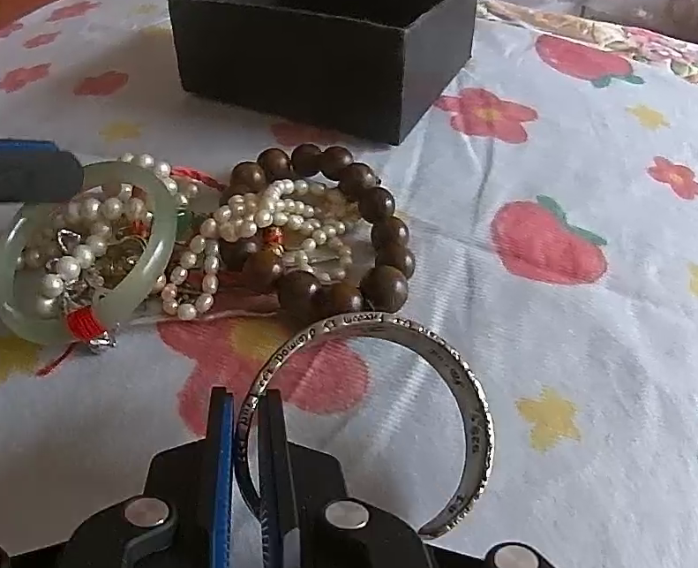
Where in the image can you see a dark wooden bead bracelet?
[380,221]

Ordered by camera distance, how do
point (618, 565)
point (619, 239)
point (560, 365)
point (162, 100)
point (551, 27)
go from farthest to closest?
point (551, 27)
point (162, 100)
point (619, 239)
point (560, 365)
point (618, 565)

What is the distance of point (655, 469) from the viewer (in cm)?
13.7

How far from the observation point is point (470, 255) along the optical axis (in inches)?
7.65

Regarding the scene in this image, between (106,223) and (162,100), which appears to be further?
(162,100)

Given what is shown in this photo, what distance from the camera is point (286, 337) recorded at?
166mm

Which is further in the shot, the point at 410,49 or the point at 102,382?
the point at 410,49

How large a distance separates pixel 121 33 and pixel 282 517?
0.387 m

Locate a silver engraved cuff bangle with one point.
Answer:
(461, 383)

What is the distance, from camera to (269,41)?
0.226 m

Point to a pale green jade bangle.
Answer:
(37,321)

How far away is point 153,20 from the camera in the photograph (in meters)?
0.370

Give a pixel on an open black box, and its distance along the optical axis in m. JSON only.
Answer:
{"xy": [319, 48], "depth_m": 0.217}

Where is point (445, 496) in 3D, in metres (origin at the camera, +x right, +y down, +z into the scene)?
(0.027, 0.054, 0.132)

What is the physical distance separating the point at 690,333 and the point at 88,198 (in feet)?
0.734

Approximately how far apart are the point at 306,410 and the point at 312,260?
53mm

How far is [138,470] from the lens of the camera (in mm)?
131

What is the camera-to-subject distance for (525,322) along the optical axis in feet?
0.570

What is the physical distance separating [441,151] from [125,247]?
0.146m

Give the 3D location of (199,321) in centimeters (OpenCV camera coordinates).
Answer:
(-4.7, 1.2, 16.8)

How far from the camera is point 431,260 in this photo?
192 mm
